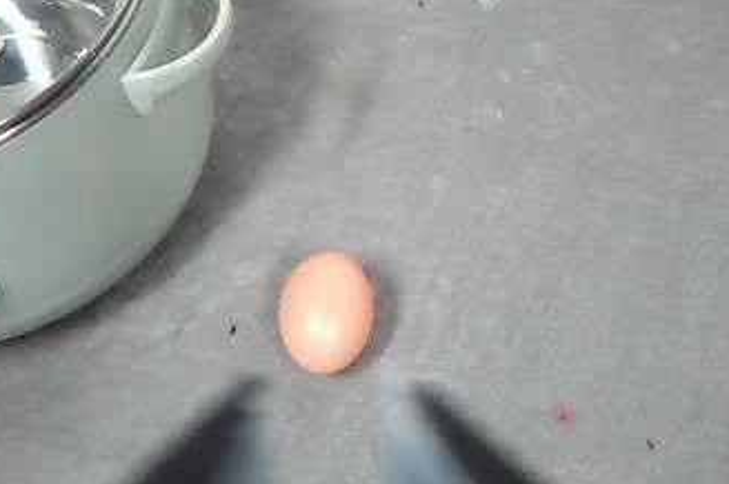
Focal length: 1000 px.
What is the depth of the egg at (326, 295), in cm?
45.0
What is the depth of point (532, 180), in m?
0.504
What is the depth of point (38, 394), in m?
0.466
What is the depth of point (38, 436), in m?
0.453
